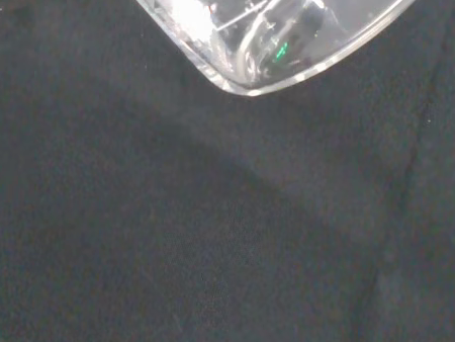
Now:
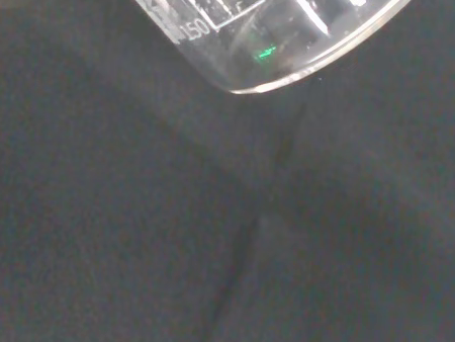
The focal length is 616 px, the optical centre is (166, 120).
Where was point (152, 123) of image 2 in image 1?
[239, 177]
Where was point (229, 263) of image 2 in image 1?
[346, 332]
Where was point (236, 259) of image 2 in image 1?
[355, 327]
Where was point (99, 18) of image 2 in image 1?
[174, 74]
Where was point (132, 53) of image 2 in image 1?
[211, 105]
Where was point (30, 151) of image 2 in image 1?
[112, 210]
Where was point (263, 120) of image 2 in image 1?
[367, 169]
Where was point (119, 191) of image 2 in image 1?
[210, 251]
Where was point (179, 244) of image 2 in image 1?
[284, 309]
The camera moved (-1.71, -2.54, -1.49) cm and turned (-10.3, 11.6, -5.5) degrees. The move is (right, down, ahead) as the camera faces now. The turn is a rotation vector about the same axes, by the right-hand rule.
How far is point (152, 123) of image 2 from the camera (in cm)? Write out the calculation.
Match in image 1: (239, 177)
Lens distortion: small
With the camera's turn undone = (239, 177) rotated by (10.3, -11.6, 5.5) degrees = (113, 66)
Disparity in y = 66 - 123 = -57 px
Pixels from centre = 66 - 120 = -54 px
Depth = (focal length × move down - pixels from centre × move ahead) / disparity = (616 × (-2.54) - (-54) × (-1.49)) / (-57) = (-1564.64 - 80.46) / (-57) = -1645.1 / (-57) = 28.9 cm
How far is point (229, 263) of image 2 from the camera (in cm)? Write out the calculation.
Match in image 1: (346, 332)
Lens distortion: small
With the camera's turn undone = (346, 332) rotated by (10.3, -11.6, 5.5) degrees = (197, 218)
Disparity in y = 218 - 263 = -45 px
Pixels from centre = 218 - 120 = 98 px
Depth = (focal length × move down - pixels from centre × move ahead) / disparity = (616 × (-2.54) - 98 × (-1.49)) / (-45) = (-1564.64 - (-146.02)) / (-45) = -1418.62 / (-45) = 31.5 cm
